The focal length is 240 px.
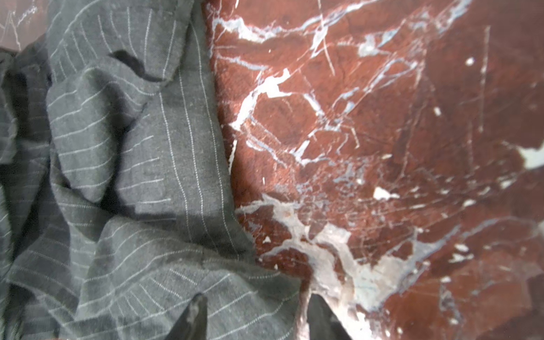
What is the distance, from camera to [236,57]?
0.442 ft

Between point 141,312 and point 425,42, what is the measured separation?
191 mm

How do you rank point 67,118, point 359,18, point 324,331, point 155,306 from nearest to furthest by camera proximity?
point 324,331 < point 359,18 < point 155,306 < point 67,118

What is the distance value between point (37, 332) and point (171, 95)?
0.794ft

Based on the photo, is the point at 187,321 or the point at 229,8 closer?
the point at 187,321

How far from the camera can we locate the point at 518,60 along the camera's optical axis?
0.09 m

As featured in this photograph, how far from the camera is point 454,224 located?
97mm

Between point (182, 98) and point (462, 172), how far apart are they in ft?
0.44

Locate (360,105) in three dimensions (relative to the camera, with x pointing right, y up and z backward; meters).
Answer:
(0.039, 0.027, -0.109)

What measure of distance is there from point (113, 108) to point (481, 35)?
0.18 m

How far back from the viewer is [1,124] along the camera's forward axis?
16.9 centimetres

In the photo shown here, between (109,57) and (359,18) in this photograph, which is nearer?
(359,18)

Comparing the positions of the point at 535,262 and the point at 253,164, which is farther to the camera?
the point at 253,164

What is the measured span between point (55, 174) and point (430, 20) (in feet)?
0.78

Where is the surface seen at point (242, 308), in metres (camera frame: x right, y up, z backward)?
(-0.014, -0.060, -0.110)

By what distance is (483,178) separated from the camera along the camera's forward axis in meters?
0.09

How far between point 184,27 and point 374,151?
119 millimetres

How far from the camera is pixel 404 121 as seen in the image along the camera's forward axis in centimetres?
10.2

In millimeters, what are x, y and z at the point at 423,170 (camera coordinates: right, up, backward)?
(60, 0, -100)

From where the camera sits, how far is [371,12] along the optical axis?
0.11 meters

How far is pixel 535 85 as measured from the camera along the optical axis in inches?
3.41

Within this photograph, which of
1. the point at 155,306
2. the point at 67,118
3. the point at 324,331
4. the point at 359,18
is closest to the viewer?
the point at 324,331

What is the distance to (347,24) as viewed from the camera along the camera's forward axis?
4.34 inches
